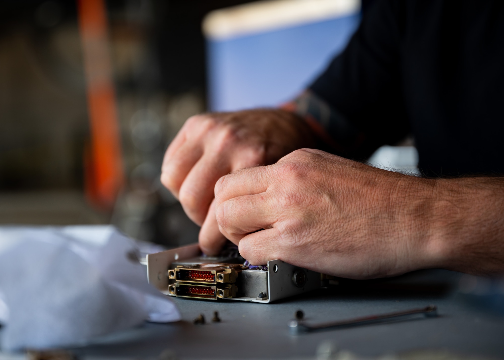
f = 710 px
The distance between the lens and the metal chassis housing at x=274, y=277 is 399 mm.
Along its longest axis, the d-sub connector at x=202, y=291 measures 40 mm.
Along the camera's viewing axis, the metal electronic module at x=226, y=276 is 403 mm out.
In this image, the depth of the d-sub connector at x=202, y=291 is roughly 419 mm.
